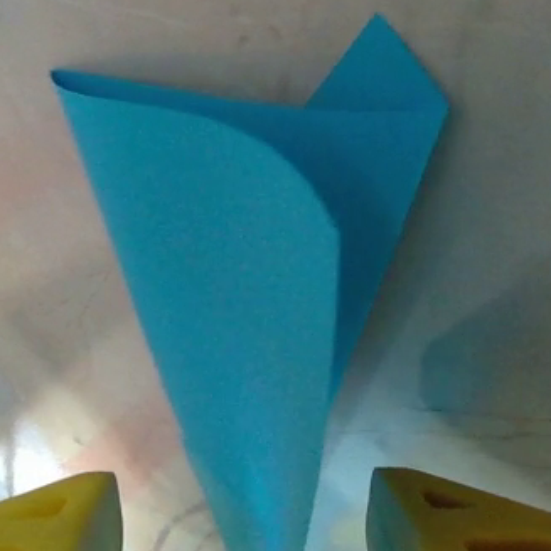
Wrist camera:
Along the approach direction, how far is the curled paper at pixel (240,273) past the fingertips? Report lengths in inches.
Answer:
approximately 1.0 in
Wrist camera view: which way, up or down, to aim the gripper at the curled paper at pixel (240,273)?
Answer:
up
